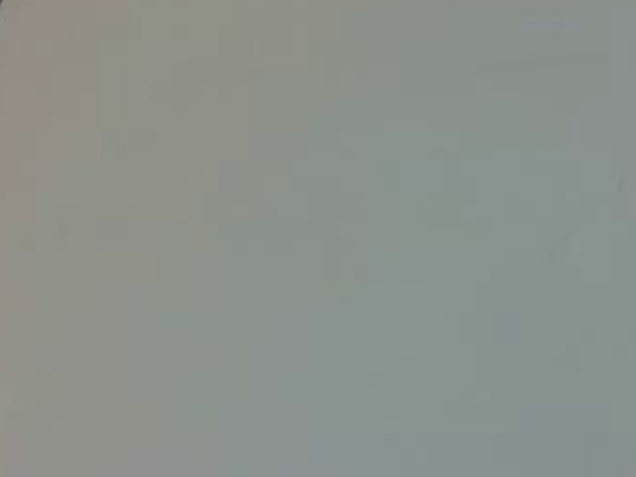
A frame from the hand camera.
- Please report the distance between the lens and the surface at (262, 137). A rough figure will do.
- 63 cm.
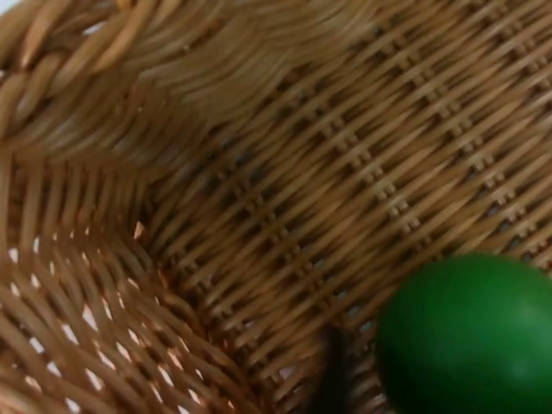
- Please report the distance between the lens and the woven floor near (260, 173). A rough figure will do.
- 14 cm.
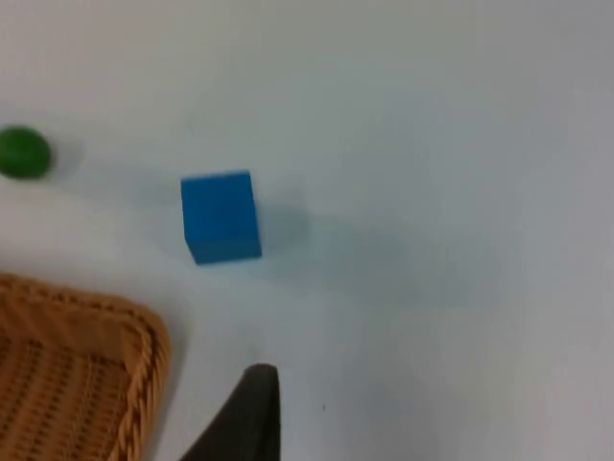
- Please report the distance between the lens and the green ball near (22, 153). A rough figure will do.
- 43 cm.
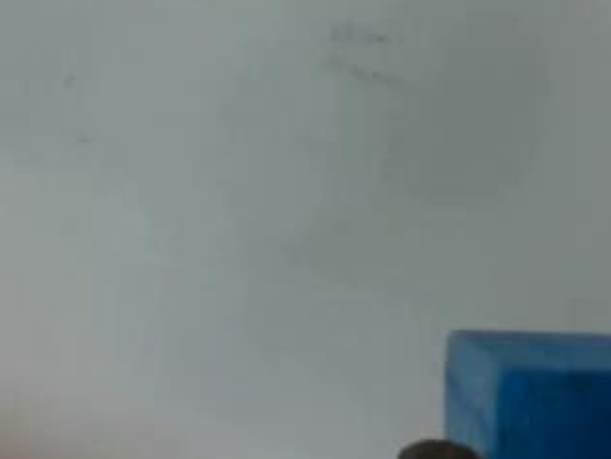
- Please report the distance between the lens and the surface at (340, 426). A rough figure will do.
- 35 cm.
